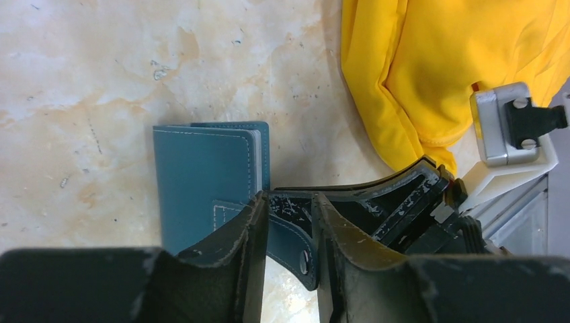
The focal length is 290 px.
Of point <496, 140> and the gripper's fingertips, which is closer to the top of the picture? Point <496, 140>
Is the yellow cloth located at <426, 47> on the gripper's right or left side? Right
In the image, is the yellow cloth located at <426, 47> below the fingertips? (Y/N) N
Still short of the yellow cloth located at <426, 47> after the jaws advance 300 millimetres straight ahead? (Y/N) N
